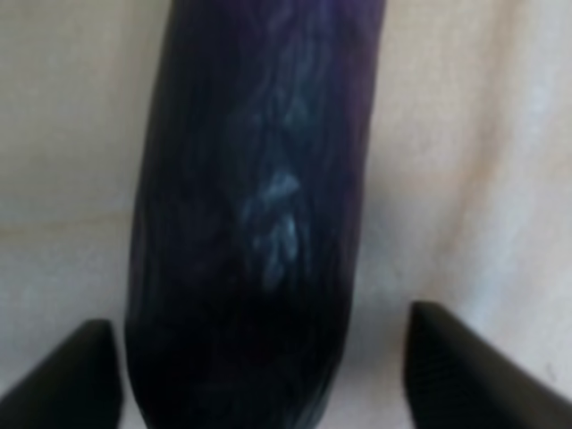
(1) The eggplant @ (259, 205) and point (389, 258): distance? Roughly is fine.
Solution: 5cm.
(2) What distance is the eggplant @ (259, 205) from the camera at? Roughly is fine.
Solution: 9cm.
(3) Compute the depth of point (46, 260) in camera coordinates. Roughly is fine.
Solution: 14cm.
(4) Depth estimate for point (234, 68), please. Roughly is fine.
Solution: 9cm.
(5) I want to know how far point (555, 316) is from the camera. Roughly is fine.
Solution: 13cm.
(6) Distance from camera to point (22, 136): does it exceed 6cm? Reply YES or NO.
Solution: YES.
